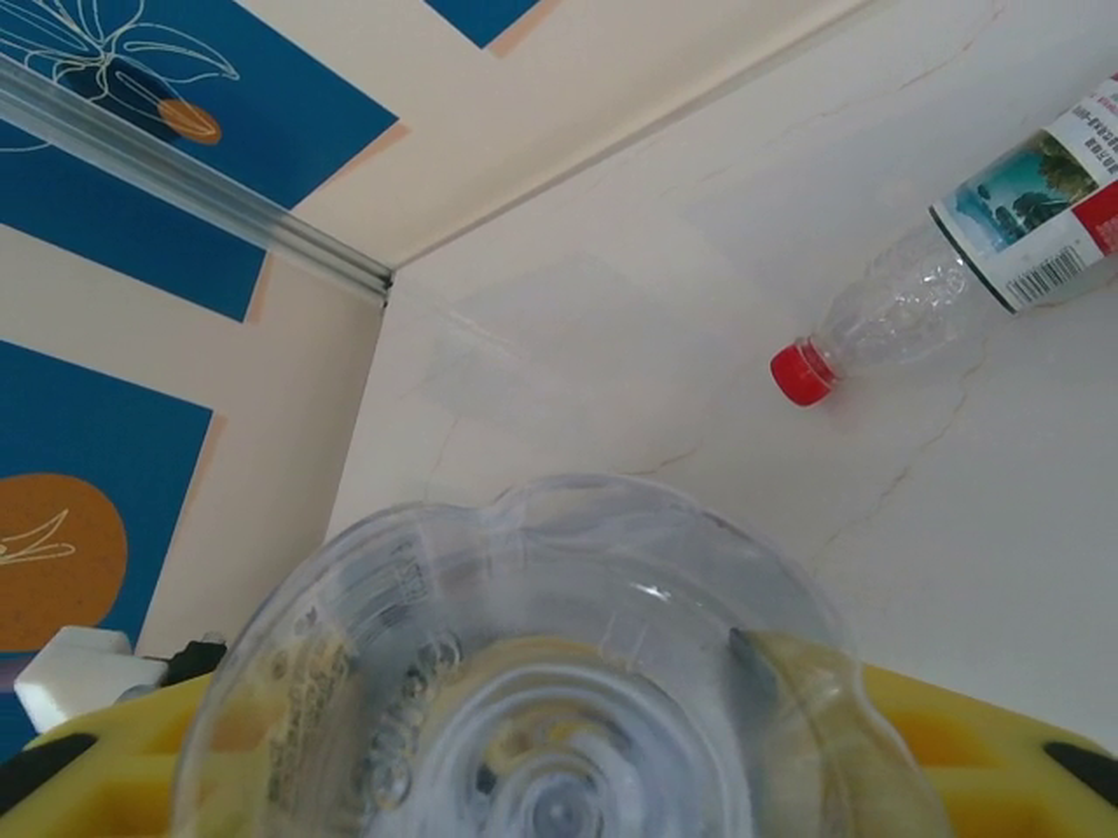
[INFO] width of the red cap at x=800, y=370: 24 mm
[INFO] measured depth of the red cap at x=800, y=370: 337 mm
